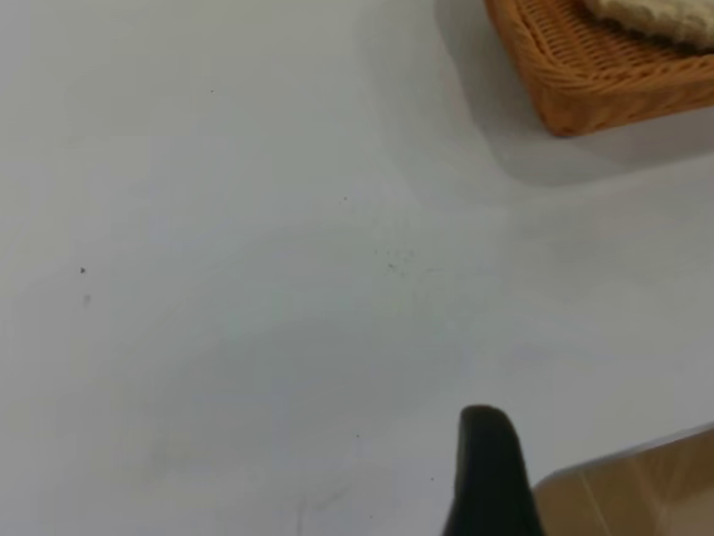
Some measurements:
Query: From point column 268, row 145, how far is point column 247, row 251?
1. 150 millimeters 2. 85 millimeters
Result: 2
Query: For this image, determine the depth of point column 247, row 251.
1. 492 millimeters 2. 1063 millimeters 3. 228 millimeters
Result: 1
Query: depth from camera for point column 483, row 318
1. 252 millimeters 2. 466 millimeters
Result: 2
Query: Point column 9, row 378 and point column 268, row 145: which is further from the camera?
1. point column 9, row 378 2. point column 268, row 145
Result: 2
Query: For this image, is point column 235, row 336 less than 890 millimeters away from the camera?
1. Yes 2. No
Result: 1
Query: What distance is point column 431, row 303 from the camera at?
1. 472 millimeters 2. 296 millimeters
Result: 1
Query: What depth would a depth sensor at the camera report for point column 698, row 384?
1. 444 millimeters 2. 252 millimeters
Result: 1
